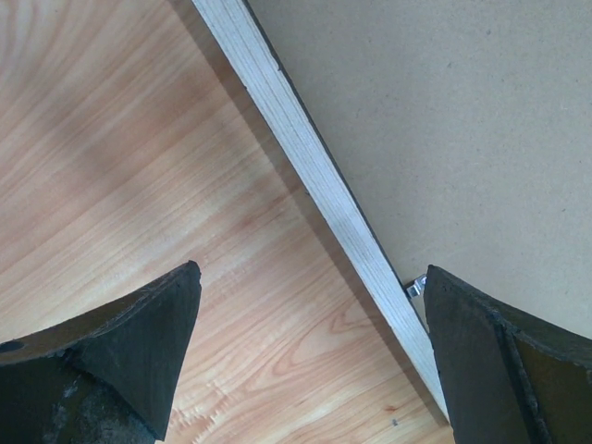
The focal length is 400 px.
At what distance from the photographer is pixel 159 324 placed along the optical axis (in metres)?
0.110

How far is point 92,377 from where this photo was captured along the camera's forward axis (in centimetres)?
7.8

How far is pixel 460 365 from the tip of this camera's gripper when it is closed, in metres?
0.061

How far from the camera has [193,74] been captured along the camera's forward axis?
16.7 centimetres

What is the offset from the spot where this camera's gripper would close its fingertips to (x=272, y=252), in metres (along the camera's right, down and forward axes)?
(-0.017, -0.004, 0.054)

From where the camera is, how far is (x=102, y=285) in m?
0.197

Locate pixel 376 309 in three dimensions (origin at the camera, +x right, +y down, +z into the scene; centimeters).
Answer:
(4.6, 5.0, 22.6)

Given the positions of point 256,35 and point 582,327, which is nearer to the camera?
point 256,35

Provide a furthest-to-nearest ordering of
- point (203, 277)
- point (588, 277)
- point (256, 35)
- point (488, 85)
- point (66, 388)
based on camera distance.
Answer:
point (588, 277) > point (203, 277) > point (488, 85) > point (256, 35) > point (66, 388)

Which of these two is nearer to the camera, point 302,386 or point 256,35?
point 256,35

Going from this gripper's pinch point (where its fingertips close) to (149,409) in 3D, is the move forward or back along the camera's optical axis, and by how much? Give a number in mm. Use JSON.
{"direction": "back", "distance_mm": 45}

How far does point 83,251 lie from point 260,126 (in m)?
0.101

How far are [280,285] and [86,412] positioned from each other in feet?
0.458

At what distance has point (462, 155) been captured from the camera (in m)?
0.189

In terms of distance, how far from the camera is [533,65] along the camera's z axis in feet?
0.585

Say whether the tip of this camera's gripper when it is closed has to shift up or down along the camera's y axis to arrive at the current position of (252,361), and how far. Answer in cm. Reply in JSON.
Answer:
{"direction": "down", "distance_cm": 6.0}

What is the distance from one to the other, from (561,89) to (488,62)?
42 mm

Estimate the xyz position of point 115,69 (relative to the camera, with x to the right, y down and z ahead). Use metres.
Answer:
(-0.072, -0.061, 0.163)

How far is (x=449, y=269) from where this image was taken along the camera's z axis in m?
0.211

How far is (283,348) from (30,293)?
5.08 inches

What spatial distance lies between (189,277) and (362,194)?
0.094 metres

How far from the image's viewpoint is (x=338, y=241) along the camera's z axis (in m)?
0.188

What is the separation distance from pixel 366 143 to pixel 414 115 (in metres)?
0.025

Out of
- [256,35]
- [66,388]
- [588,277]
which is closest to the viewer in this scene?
[66,388]

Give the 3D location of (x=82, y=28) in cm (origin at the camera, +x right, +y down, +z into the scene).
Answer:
(-8.1, -7.4, 15.6)

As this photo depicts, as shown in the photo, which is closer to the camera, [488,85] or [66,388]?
[66,388]

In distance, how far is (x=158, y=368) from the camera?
0.110 metres
